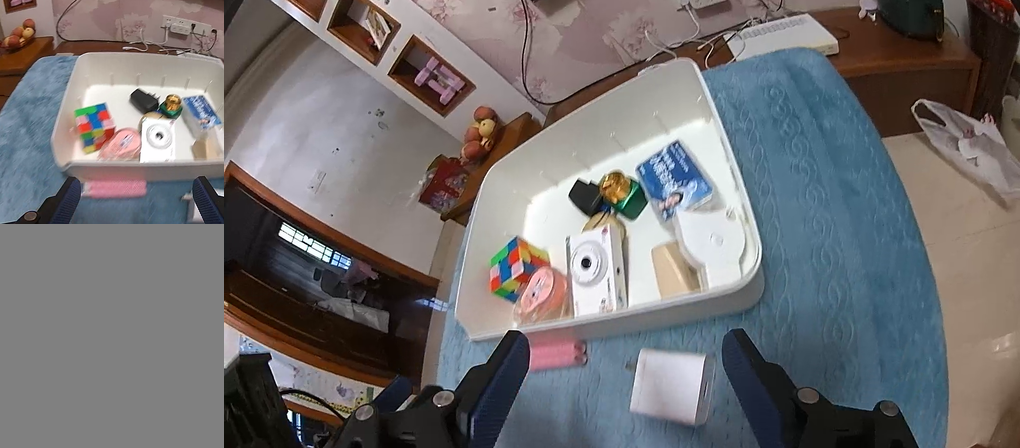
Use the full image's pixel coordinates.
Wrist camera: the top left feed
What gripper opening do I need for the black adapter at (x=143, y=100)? 6.1cm or so.
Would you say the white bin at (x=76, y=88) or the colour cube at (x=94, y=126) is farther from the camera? Looks like the white bin.
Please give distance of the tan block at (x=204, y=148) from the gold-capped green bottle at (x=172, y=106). Straight line: 10.2cm.
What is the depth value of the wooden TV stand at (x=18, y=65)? The camera is 76.0cm from the wooden TV stand at (x=18, y=65).
